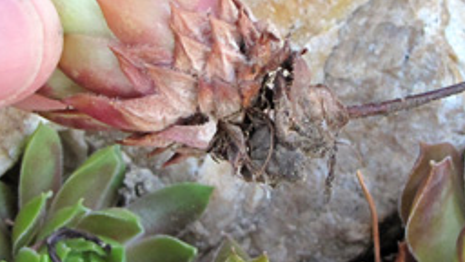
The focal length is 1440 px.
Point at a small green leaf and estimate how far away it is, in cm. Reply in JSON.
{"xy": [171, 208], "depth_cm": 25.1}
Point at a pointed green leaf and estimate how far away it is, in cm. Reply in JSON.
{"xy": [438, 226], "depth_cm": 24.2}
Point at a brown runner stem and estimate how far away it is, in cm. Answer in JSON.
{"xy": [418, 97], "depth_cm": 22.5}
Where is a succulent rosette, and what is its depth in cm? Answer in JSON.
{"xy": [169, 55], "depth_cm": 20.7}
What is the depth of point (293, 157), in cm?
22.5
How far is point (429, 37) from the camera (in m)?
0.270
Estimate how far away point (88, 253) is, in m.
0.232
